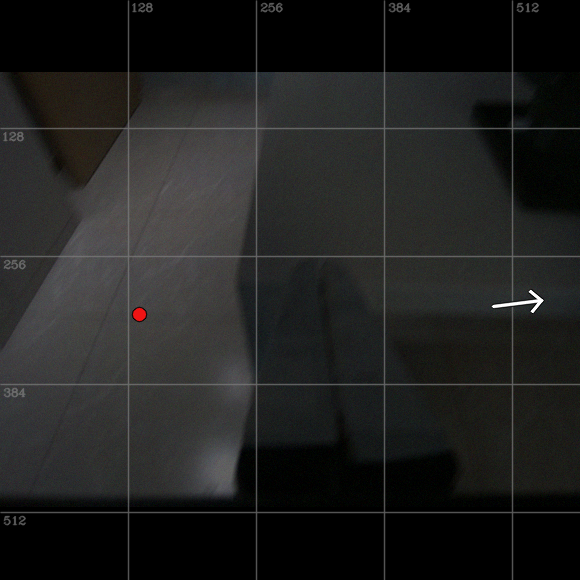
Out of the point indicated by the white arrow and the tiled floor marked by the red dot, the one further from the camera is the tiled floor marked by the red dot.
